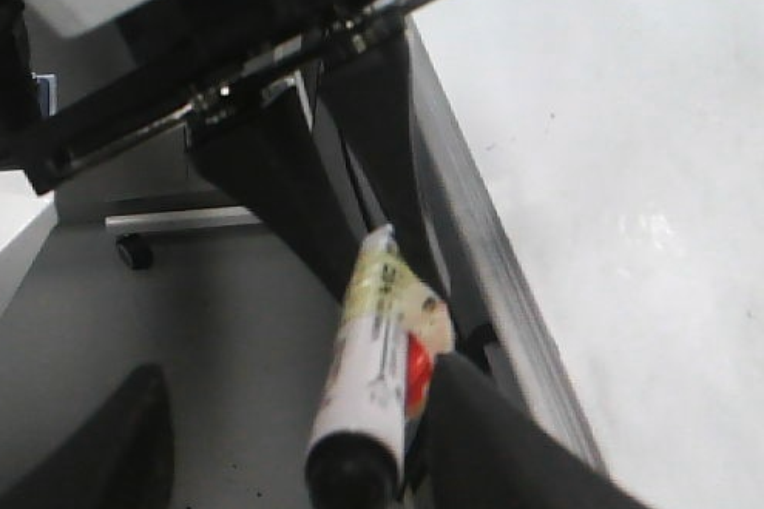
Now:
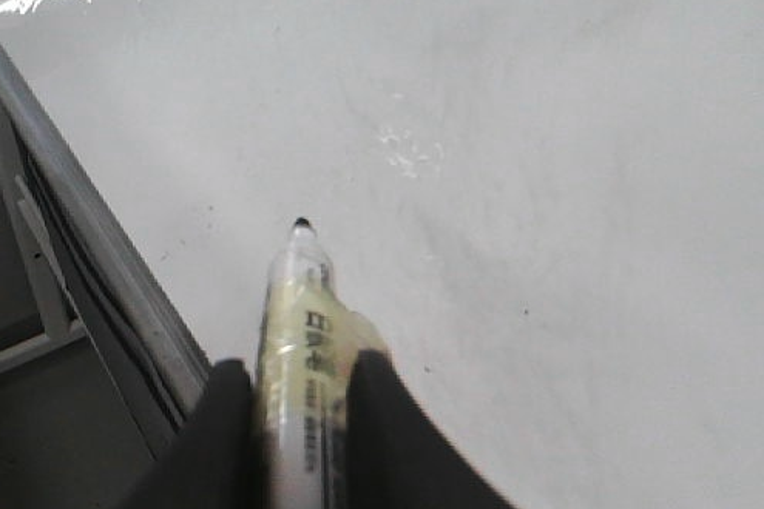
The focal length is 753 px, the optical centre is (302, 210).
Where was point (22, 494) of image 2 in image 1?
[207, 333]
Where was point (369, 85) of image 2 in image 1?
out of view
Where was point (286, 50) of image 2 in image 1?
out of view
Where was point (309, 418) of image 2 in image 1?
moved
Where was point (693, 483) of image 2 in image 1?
out of view
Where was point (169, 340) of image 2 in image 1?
[476, 219]
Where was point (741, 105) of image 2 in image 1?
out of view
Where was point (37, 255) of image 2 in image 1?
hidden
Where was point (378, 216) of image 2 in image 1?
[738, 163]
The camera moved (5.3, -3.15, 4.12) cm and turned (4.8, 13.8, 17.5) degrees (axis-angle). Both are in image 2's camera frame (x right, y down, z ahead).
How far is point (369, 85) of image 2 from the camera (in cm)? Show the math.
Same point in image 1: out of view, so can't triangulate
Depth: about 28.5 cm
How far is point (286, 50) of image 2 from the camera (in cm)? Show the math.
Same point in image 1: out of view, so can't triangulate
Depth: about 31.3 cm
